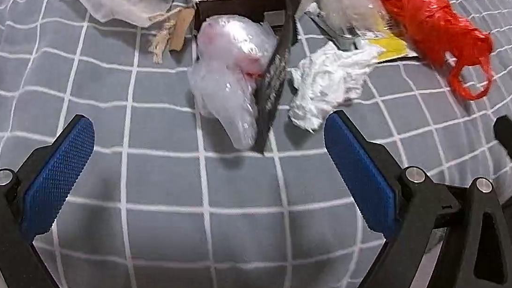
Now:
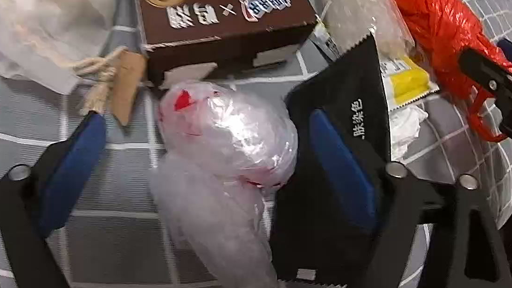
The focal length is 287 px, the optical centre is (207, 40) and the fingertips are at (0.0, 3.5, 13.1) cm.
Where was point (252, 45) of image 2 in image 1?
[260, 7]
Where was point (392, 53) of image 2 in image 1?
[372, 26]
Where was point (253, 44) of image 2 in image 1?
[261, 7]
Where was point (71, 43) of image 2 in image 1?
[145, 7]
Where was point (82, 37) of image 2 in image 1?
[152, 5]
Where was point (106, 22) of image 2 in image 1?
out of view
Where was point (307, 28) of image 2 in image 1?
out of view
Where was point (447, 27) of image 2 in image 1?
[414, 3]
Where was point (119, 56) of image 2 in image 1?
[177, 13]
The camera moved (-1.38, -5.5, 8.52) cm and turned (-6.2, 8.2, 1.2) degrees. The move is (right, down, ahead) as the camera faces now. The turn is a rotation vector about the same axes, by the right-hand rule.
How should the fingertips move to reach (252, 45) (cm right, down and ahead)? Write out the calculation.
Same point in image 1: (260, 7)
Lens distortion: small
Corrected for the turn = (260, 7) rotated by (6.2, -8.2, -1.2) degrees = (218, -25)
Shift in y = -25 - 45 = -70 px
Pixels from centre = -25 - 40 = -65 px
Depth = (focal length * move down - pixels from centre * move ahead) / shift = (287 * (-5.5) - (-65) * 8.52) / (-70) = (-1578.5 - (-553.8)) / (-70) = -1024.7 / (-70) = 14.6 cm
Right of the camera = (x - centre x) * depth / focal length = (252 - 207) * 14.6 / 287 = 2.3 cm
Down from the camera = (y - centre y) * depth / focal length = (45 - 40) * 14.6 / 287 = 0.3 cm
From the fingertips = (right, down, depth) - fingertips = (2.3, 0.3, 14.6) - (0.0, 3.5, 13.1) = (2.3, -3.2, 1.5) cm
Is that point where the fingertips would close? no
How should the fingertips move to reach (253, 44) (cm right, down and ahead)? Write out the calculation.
Same point in image 1: (261, 7)
Lens distortion: small
Corrected for the turn = (261, 7) rotated by (6.2, -8.2, -1.2) degrees = (219, -25)
Shift in y = -25 - 44 = -69 px
Pixels from centre = -25 - 40 = -65 px
Depth = (focal length * move down - pixels from centre * move ahead) / shift = (287 * (-5.5) - (-65) * 8.52) / (-69) = (-1578.5 - (-553.8)) / (-69) = -1024.7 / (-69) = 14.9 cm
Right of the camera = (x - centre x) * depth / focal length = (253 - 207) * 14.9 / 287 = 2.4 cm
Down from the camera = (y - centre y) * depth / focal length = (44 - 40) * 14.9 / 287 = 0.2 cm
From the fingertips = (right, down, depth) - fingertips = (2.4, 0.2, 14.9) - (0.0, 3.5, 13.1) = (2.4, -3.3, 1.8) cm
Is that point where the fingertips would close? no
